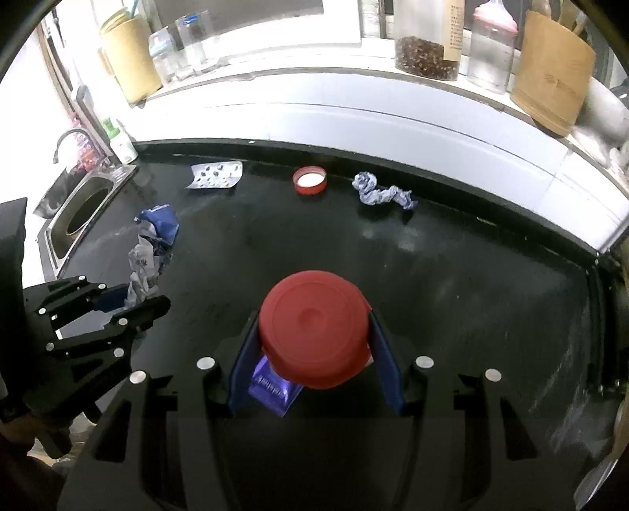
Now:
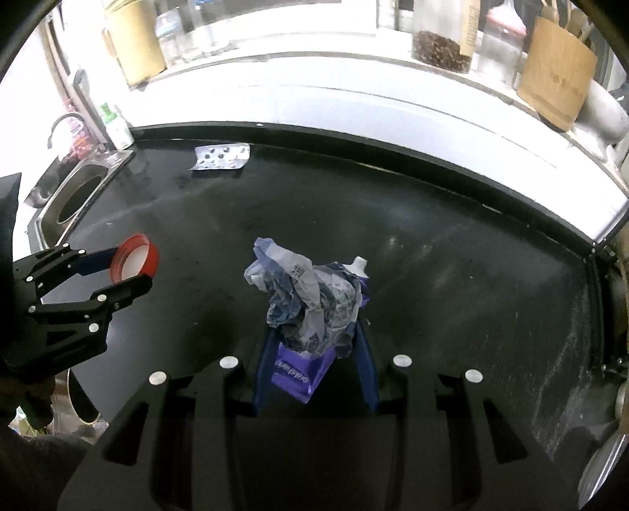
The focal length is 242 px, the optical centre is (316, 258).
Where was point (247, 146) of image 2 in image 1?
[239, 163]
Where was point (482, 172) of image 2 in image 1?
[476, 184]
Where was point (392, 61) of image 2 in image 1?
[375, 73]
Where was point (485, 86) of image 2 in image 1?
[473, 92]
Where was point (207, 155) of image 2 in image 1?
[203, 173]
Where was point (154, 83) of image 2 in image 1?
[152, 101]
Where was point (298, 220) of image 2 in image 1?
[286, 240]
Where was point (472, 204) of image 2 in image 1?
[466, 217]
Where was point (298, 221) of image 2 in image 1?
[286, 241]
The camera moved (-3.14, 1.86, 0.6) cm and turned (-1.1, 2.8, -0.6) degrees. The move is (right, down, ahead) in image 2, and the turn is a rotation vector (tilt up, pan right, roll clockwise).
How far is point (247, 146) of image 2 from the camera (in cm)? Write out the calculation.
Match in image 1: (239, 163)
Lens distortion: too large to triangulate
Estimated depth ~ 37.6 cm
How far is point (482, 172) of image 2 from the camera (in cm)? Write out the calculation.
Match in image 1: (476, 184)
Lens distortion: too large to triangulate
Estimated depth ~ 27.9 cm
